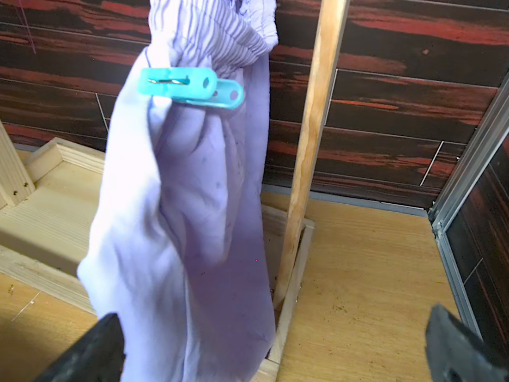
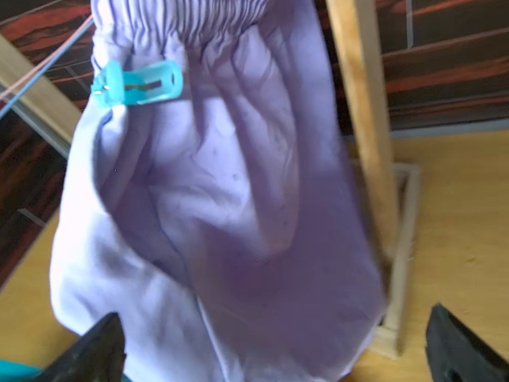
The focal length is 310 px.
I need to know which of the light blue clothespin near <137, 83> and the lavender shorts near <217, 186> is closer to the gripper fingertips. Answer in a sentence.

The hand is nearer to either the light blue clothespin near <137, 83> or the lavender shorts near <217, 186>, and that one is the lavender shorts.

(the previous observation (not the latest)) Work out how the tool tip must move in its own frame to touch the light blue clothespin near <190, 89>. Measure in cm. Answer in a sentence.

Relative to the jaws and in their own frame, the light blue clothespin near <190, 89> is 3.9 cm to the left, 4.5 cm up and 8.3 cm forward.

